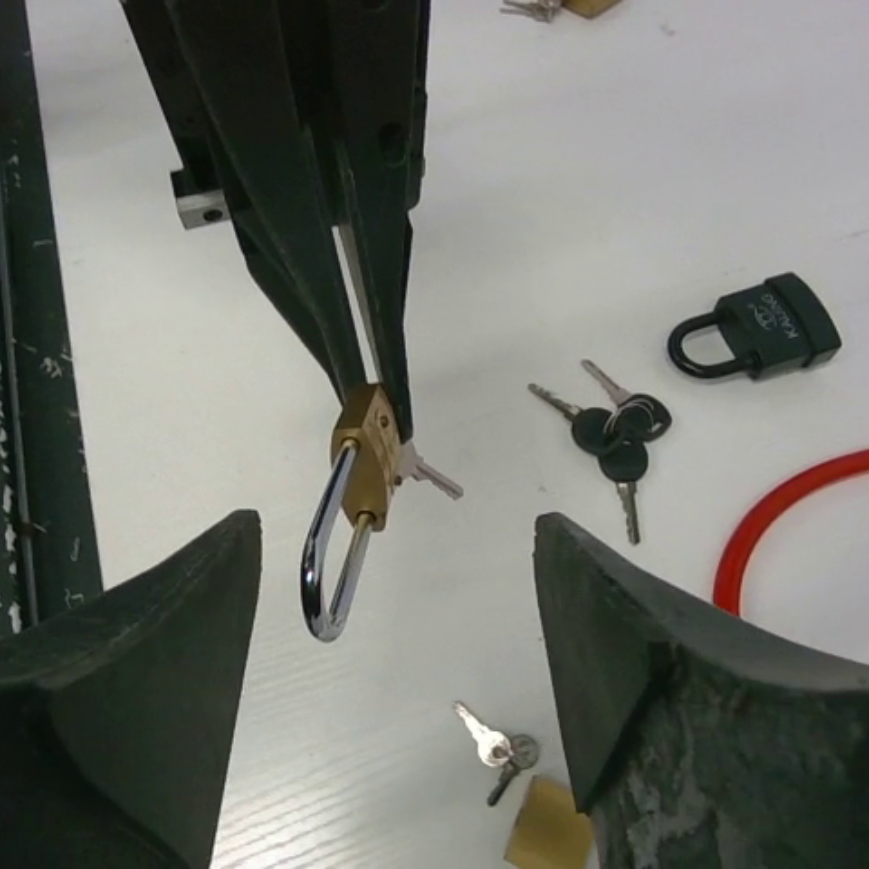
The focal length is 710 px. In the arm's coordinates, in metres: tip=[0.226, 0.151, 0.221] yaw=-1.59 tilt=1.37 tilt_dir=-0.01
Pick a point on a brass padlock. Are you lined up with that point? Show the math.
Brass padlock: pixel (364, 429)
Spot straight below the gripper: (413, 695)
Offset right in the picture ≈ -0.008 m
Offset up in the picture ≈ 0.028 m
Picture right, in the arm's axes = (cos(yaw), sin(yaw)) = (cos(-1.59), sin(-1.59)) = (-0.019, -1.000)
Picture up, in the arm's axes = (-sin(yaw), cos(yaw)) = (1.000, -0.019)
Move = offset right · picture right + offset up · picture up = -0.008 · (-0.019, -1.000) + 0.028 · (1.000, -0.019) = (0.028, 0.007) m
Goal = tip + move = (0.226, 0.151) + (0.028, 0.007) = (0.254, 0.158) m
Length of the move = √(0.028² + 0.007²) = 0.029 m
Lined up (within 0.02 m)? 0.029 ≥ 0.02, so no
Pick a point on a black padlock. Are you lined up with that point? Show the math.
Black padlock: pixel (779, 330)
Spot straight below the gripper: (413, 695)
Offset right in the picture ≈ 0.208 m
Offset up in the picture ≈ 0.191 m
Picture right, in the arm's axes = (cos(yaw), sin(yaw)) = (cos(-1.59), sin(-1.59)) = (-0.019, -1.000)
Picture up, in the arm's axes = (-sin(yaw), cos(yaw)) = (1.000, -0.019)
Move = offset right · picture right + offset up · picture up = 0.208 · (-0.019, -1.000) + 0.191 · (1.000, -0.019) = (0.187, -0.212) m
Goal = tip + move = (0.226, 0.151) + (0.187, -0.212) = (0.413, -0.061) m
Length of the move = √(0.187² + (-0.212)²) = 0.283 m
Lined up (within 0.02 m)? 0.283 ≥ 0.02, so no
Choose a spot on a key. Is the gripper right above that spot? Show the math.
Key: pixel (625, 462)
Spot straight below the gripper: (413, 695)
Offset right in the picture ≈ 0.116 m
Offset up in the picture ≈ 0.118 m
Picture right, in the arm's axes = (cos(yaw), sin(yaw)) = (cos(-1.59), sin(-1.59)) = (-0.019, -1.000)
Picture up, in the arm's axes = (-sin(yaw), cos(yaw)) = (1.000, -0.019)
Move = offset right · picture right + offset up · picture up = 0.116 · (-0.019, -1.000) + 0.118 · (1.000, -0.019) = (0.116, -0.118) m
Goal = tip + move = (0.226, 0.151) + (0.116, -0.118) = (0.342, 0.033) m
Length of the move = √(0.116² + (-0.118)²) = 0.165 m
Lined up (within 0.02 m)? 0.165 ≥ 0.02, so no
